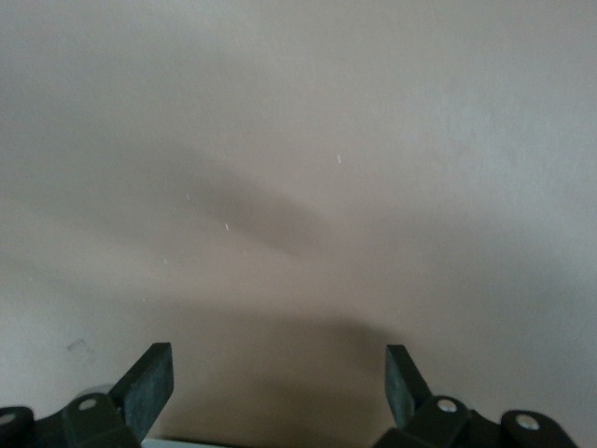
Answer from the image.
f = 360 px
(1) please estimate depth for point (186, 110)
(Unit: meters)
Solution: 0.246 m
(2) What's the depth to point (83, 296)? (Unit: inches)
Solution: 11.8 in
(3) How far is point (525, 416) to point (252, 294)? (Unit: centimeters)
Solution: 21.3 cm
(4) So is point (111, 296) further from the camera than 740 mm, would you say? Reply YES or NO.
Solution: NO
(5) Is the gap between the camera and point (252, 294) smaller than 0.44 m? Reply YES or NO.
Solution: YES
